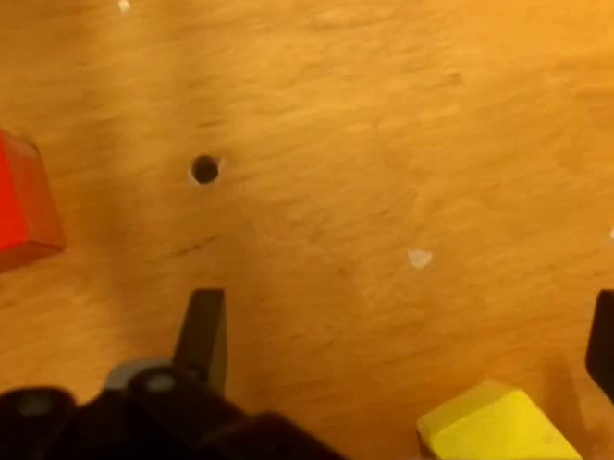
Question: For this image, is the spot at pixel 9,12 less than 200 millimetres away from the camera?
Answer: No.

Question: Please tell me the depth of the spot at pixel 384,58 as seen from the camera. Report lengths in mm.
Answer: 234

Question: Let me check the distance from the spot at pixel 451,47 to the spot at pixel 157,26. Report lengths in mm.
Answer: 101

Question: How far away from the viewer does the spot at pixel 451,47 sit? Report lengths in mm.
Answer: 233

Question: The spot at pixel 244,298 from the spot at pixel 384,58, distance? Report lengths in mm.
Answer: 94

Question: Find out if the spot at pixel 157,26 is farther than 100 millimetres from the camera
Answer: Yes.

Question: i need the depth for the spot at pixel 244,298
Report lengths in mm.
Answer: 221

